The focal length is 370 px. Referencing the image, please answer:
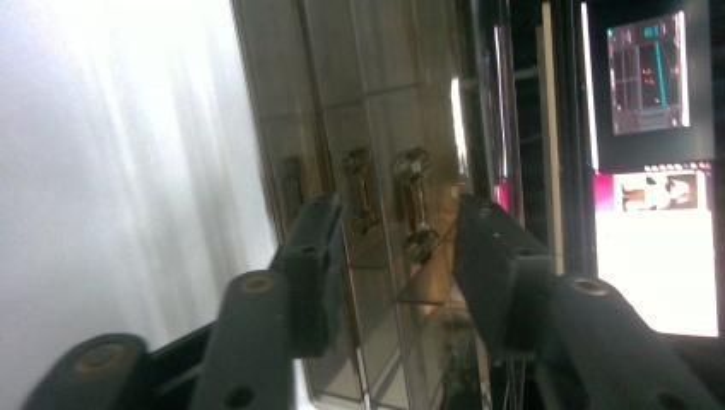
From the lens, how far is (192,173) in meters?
0.14

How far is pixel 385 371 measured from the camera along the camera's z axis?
0.564ft

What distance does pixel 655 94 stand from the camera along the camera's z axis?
1.34 meters

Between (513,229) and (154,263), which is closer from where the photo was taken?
(513,229)

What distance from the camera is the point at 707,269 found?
1.48 m

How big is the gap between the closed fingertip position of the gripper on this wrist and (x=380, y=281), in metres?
0.06

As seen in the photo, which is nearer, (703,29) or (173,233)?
(173,233)

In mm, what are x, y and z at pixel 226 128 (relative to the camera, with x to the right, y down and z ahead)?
(-58, -32, 159)

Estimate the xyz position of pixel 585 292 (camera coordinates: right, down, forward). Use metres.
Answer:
(0.041, 0.016, 0.067)

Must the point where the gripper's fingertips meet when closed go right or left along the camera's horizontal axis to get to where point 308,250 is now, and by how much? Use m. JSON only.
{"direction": "left", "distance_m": 0.020}

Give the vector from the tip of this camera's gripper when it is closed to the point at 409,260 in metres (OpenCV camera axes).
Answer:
(0.010, 0.015, 0.032)

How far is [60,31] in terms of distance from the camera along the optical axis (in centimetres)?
10.7

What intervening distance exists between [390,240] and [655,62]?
1640 mm

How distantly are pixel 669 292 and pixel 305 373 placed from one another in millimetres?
1909

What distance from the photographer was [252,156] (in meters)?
0.17

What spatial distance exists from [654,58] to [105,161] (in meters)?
1.71

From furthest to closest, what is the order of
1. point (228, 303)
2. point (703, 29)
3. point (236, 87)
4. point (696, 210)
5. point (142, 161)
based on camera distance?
point (696, 210) → point (703, 29) → point (236, 87) → point (142, 161) → point (228, 303)

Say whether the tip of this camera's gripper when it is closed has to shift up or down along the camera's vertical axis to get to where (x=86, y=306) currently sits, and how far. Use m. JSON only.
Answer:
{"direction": "down", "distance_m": 0.024}

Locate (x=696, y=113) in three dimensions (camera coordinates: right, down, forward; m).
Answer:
(1.198, -0.326, 1.321)

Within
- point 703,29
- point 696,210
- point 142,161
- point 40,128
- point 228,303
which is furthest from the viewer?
point 696,210

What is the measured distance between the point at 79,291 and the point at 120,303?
0.01 meters

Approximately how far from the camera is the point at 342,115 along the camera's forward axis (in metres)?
0.15

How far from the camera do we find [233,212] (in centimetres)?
16.1

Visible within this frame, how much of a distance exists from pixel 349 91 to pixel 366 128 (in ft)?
0.06

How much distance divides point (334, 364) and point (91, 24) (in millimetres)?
169

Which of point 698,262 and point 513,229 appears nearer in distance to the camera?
point 513,229

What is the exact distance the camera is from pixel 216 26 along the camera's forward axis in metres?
0.16
